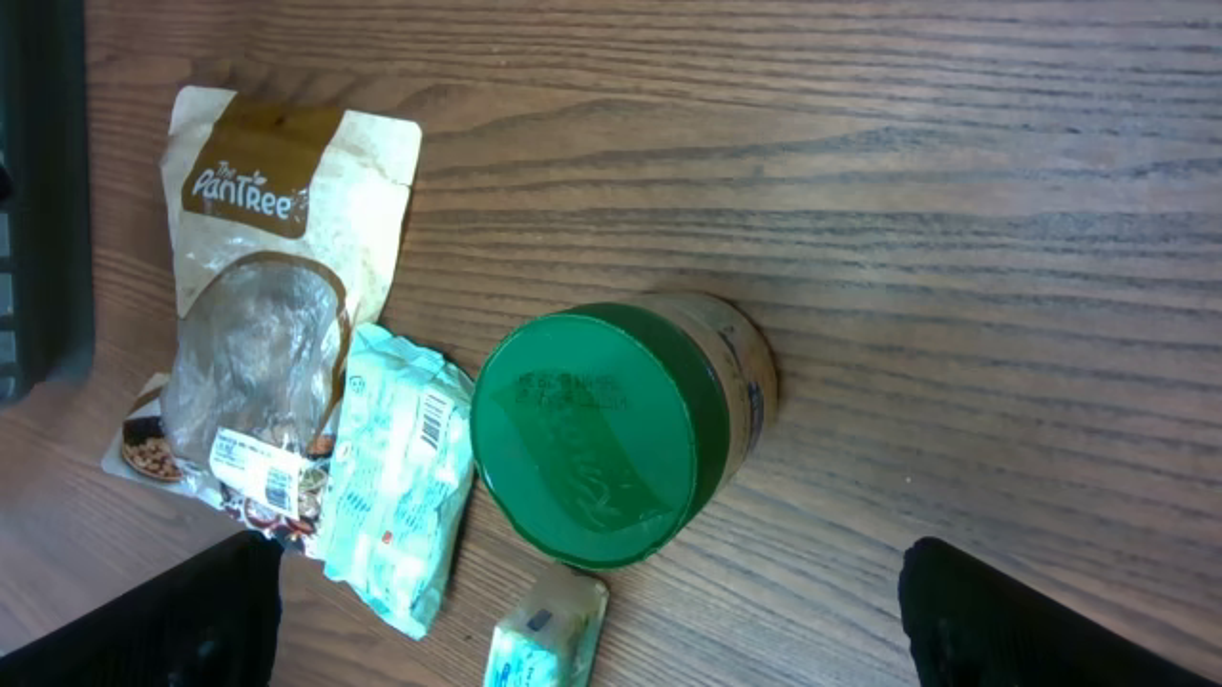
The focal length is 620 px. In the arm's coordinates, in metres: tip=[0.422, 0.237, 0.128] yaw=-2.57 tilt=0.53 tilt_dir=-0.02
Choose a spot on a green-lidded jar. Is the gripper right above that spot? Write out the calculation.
Green-lidded jar: pixel (625, 401)
Going straight down, the gripper lands at: (711, 459)
Offset right in the picture: about -0.019 m
Offset up in the picture: about 0.012 m
Picture right, in the arm's axes = (cos(yaw), sin(yaw)) = (cos(-2.57), sin(-2.57)) = (-0.841, -0.541)
Picture up, in the arm's axes = (-sin(yaw), cos(yaw)) = (0.541, -0.841)
Move = offset right * picture right + offset up * picture up = -0.019 * (-0.841, -0.541) + 0.012 * (0.541, -0.841) = (0.022, 0.000) m
New position = tip + move = (0.422, 0.237) + (0.022, 0.000) = (0.444, 0.237) m
Distance to move = sqrt(0.022^2 + 0.000^2) = 0.022 m
Lined up (within 0.02 m)? 0.022 >= 0.02, so no
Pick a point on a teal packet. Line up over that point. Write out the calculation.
Teal packet: pixel (401, 464)
Going straight down, the gripper lands at: (711, 459)
Offset right in the picture: about -0.158 m
Offset up in the picture: about -0.047 m
Picture right, in the arm's axes = (cos(yaw), sin(yaw)) = (cos(-2.57), sin(-2.57)) = (-0.841, -0.541)
Picture up, in the arm's axes = (-sin(yaw), cos(yaw)) = (0.541, -0.841)
Move = offset right * picture right + offset up * picture up = -0.158 * (-0.841, -0.541) + (-0.047) * (0.541, -0.841) = (0.107, 0.125) m
New position = tip + move = (0.422, 0.237) + (0.107, 0.125) = (0.529, 0.362) m
Distance to move = sqrt(0.107^2 + 0.125^2) = 0.165 m
Already lined up (within 0.02 m)? 0.165 >= 0.02, so no
